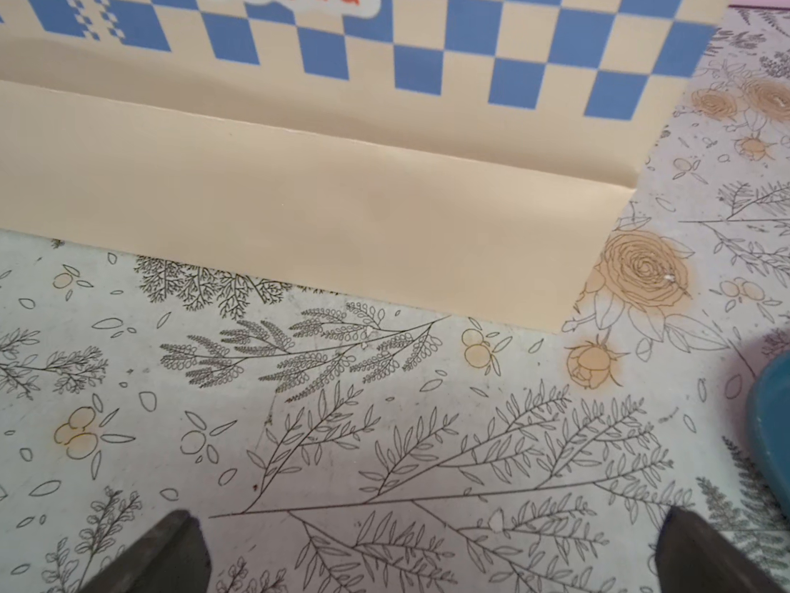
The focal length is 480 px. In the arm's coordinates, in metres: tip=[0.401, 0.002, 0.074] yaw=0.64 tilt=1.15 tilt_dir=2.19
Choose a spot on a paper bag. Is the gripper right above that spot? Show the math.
Paper bag: at (304, 46)
Spot straight below the gripper: (432, 574)
Error right in the picture ~ -0.034 m
Error up in the picture ~ 0.089 m
Picture right, in the arm's axes = (cos(yaw), sin(yaw)) = (cos(0.64), sin(0.64)) = (0.802, 0.597)
Picture up, in the arm's axes = (-sin(yaw), cos(yaw)) = (-0.597, 0.802)
Move = error right * picture right + error up * picture up = -0.034 * (0.802, 0.597) + 0.089 * (-0.597, 0.802) = (-0.080, 0.051) m
New position = tip + move = (0.401, 0.002) + (-0.080, 0.051) = (0.321, 0.053) m
Distance to move = sqrt((-0.080)**2 + 0.051**2) = 0.095 m
Lined up (within 0.02 m)? 0.095 >= 0.02, so no
